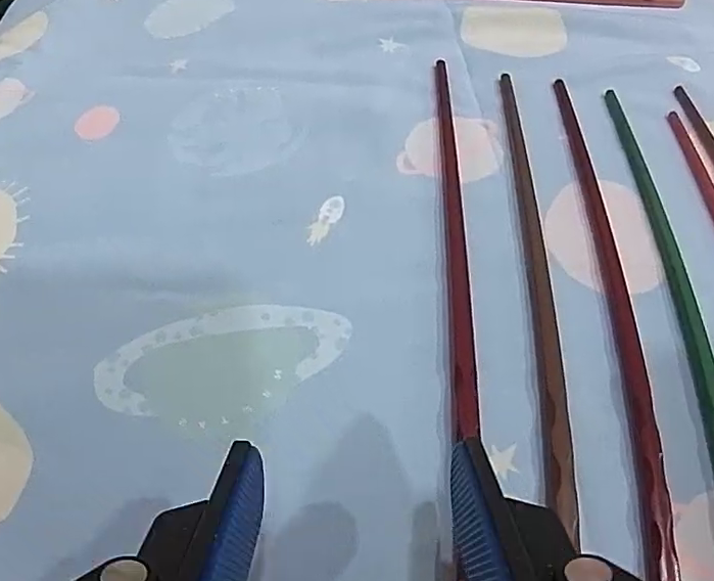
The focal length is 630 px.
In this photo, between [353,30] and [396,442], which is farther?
[353,30]

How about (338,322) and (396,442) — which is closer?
(396,442)

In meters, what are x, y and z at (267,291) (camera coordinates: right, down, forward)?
(-0.028, 0.000, 0.191)

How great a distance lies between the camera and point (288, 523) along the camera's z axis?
0.152 m

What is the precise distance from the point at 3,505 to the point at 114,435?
0.041 m

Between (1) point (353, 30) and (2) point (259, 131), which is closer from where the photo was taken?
(2) point (259, 131)

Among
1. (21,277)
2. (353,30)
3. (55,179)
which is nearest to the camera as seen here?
(21,277)

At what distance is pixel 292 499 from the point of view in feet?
0.510

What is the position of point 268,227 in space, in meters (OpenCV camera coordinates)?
(-0.029, -0.021, 0.205)

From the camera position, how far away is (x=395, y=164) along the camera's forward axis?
0.724 feet

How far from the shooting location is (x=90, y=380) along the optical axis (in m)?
0.174

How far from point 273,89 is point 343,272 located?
97 millimetres

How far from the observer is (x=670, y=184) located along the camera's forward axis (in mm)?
215

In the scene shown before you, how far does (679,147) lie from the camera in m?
0.227

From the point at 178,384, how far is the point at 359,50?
166mm

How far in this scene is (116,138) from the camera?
9.18 inches

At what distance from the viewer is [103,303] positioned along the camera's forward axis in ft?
0.622

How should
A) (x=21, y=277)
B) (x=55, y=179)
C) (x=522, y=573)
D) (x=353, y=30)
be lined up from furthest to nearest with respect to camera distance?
(x=353, y=30) → (x=55, y=179) → (x=21, y=277) → (x=522, y=573)

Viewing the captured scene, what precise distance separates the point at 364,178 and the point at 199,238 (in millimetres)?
61

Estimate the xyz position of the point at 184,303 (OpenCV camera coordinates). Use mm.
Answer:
(-53, 4, 189)

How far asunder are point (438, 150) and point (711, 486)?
14.7 centimetres

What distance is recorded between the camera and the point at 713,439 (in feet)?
0.521

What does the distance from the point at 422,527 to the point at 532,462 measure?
3.4cm
